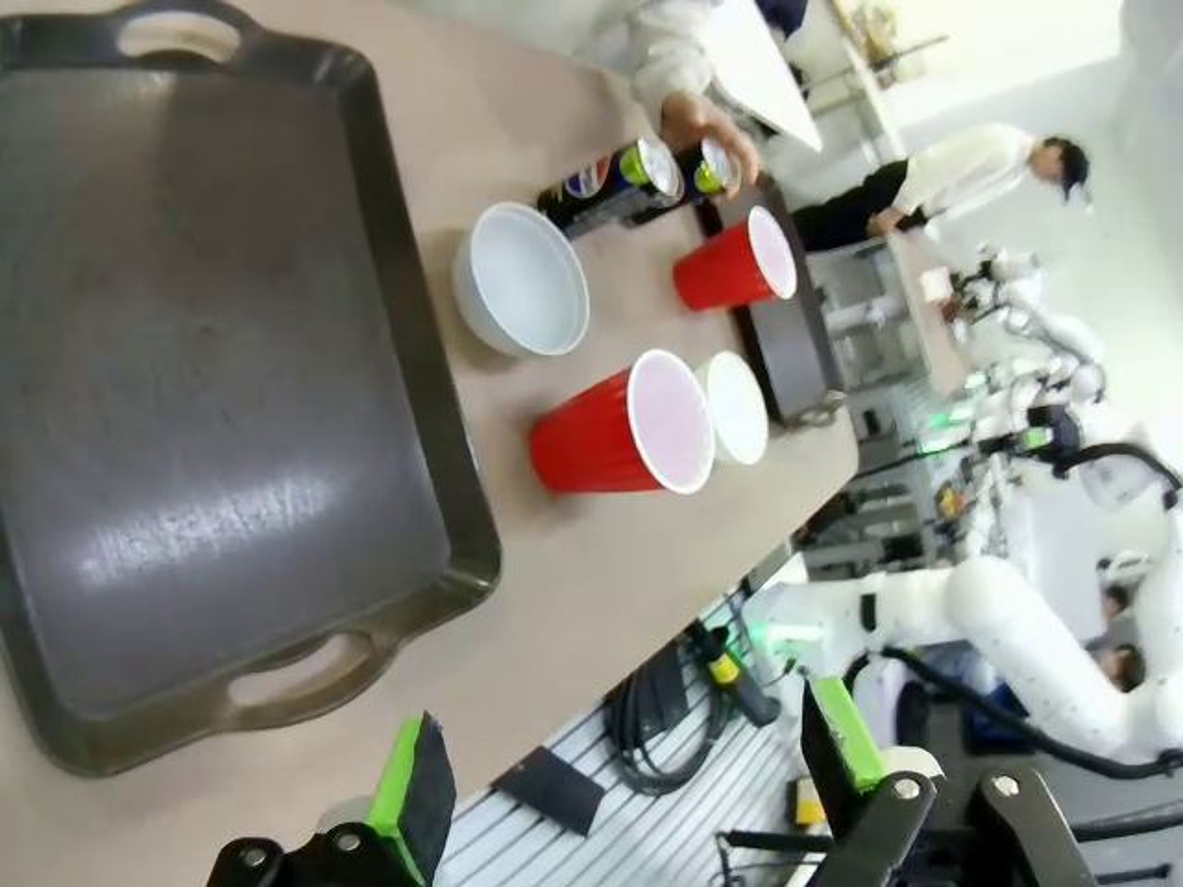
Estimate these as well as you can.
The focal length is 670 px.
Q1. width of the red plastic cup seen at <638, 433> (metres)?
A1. It measures about 0.083 m.

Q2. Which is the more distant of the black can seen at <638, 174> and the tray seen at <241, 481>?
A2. The black can, by depth.

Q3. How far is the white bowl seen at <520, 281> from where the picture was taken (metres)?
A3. Maybe 0.510 m.

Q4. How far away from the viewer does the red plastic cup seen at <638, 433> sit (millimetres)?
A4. The camera is 457 mm from the red plastic cup seen at <638, 433>.

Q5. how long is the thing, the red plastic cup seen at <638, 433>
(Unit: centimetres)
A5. It's 12.8 cm long.

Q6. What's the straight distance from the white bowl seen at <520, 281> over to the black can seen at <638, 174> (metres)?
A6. Best guess: 0.128 m.

